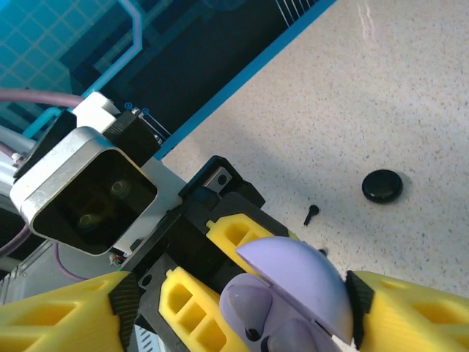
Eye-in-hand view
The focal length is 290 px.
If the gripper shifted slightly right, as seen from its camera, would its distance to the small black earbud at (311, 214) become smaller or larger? smaller
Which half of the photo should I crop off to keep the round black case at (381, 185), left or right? left
